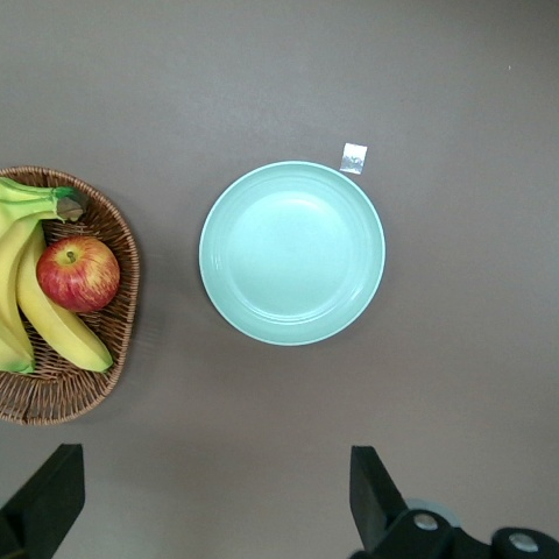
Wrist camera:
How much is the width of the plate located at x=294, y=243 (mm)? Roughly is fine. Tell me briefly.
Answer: The plate located at x=294, y=243 is approximately 197 mm in width.
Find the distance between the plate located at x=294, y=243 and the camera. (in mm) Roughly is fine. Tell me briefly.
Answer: The distance from the camera to the plate located at x=294, y=243 is 497 mm.
